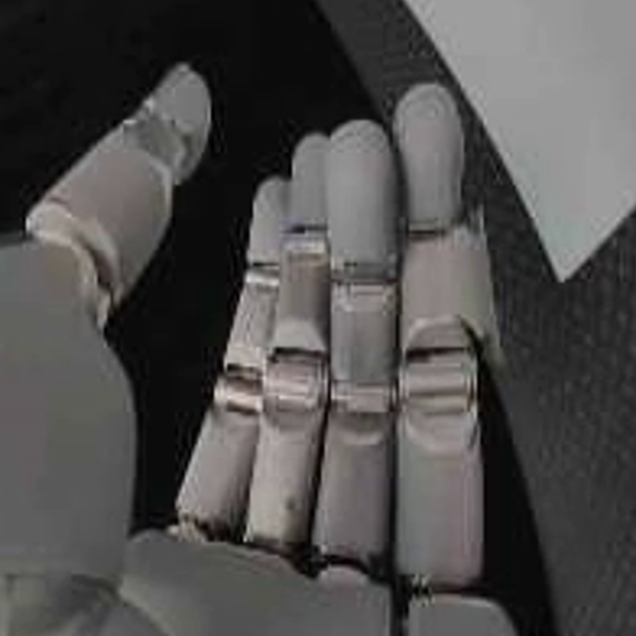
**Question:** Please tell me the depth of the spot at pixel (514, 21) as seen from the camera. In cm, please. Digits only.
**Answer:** 18.1

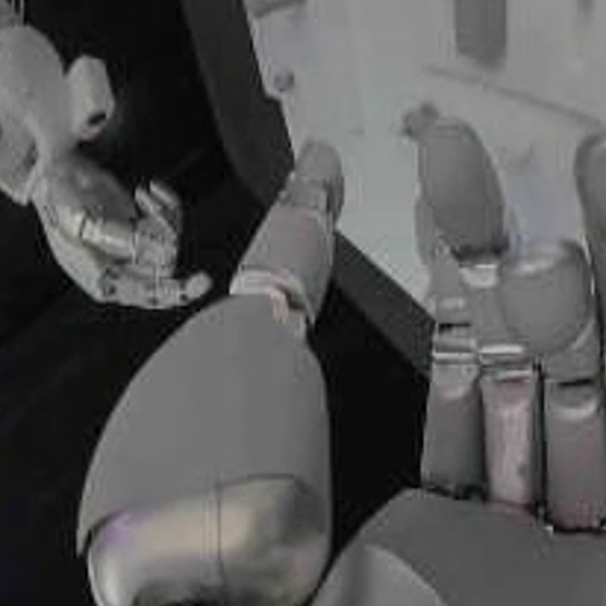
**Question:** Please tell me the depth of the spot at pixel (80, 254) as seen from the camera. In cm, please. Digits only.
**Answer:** 29.5

